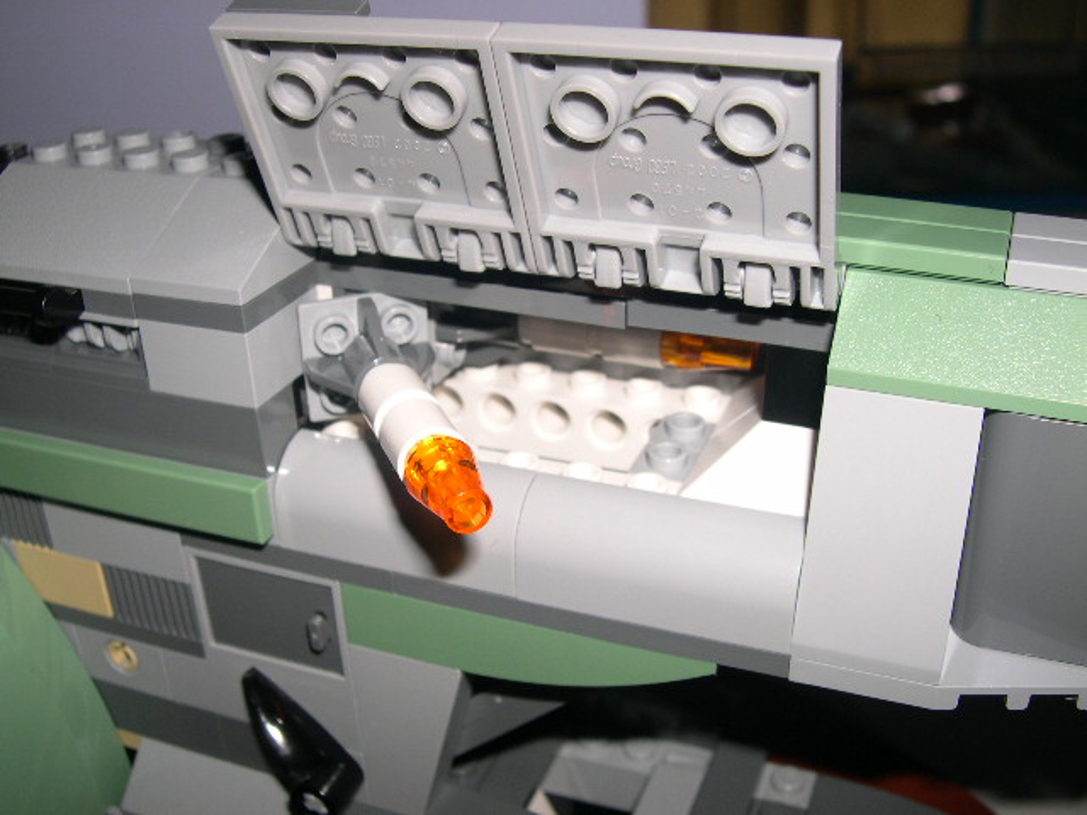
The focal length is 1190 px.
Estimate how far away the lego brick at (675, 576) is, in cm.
13.4
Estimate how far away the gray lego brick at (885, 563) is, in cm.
12.5
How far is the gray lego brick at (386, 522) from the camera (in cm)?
15.0
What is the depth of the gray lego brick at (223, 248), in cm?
14.5
